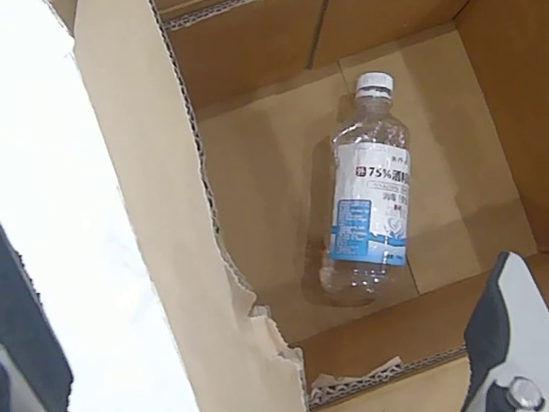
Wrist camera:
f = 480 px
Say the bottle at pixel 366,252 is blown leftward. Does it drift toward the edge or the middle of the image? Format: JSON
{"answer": "the middle"}
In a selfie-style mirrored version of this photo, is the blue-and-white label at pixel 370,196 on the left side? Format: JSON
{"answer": "yes"}
